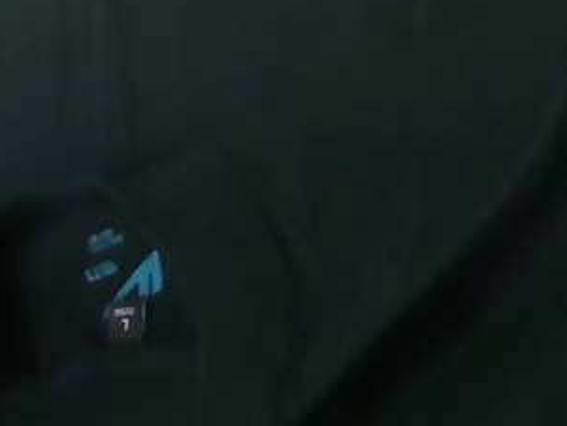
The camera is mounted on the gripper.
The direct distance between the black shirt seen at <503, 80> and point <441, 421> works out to 7.8 centimeters.
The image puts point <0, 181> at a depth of 45.3 centimeters.
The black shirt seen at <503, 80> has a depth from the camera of 25.7 centimeters.
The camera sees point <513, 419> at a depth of 23.6 centimeters.
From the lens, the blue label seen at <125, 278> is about 37.0 centimeters away.
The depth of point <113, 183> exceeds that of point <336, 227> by 9.4 centimeters.
